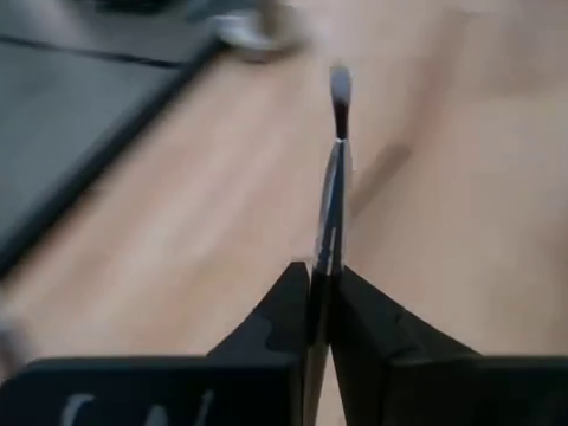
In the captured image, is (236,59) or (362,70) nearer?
(362,70)

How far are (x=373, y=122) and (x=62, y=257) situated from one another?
0.298 meters

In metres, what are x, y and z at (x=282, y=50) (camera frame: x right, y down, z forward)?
(-0.002, -0.192, 0.454)

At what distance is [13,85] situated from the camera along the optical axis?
1.655 metres

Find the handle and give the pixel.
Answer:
(318, 266)

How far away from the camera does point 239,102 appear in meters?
0.413

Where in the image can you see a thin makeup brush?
(333, 178)

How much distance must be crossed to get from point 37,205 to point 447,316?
0.352m

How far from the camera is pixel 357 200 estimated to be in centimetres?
30.3

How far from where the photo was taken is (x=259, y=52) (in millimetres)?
442

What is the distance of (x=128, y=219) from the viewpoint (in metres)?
0.335

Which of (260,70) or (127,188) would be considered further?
(260,70)

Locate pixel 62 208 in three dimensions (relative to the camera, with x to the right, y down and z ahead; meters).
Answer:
(-0.208, -0.004, 0.358)

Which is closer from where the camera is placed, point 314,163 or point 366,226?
point 366,226

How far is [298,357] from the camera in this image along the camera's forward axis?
0.192ft

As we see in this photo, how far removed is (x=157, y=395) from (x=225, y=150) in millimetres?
345

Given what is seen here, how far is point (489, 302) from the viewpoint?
0.236 meters

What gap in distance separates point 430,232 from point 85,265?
27.1 centimetres

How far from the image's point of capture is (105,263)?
309 mm
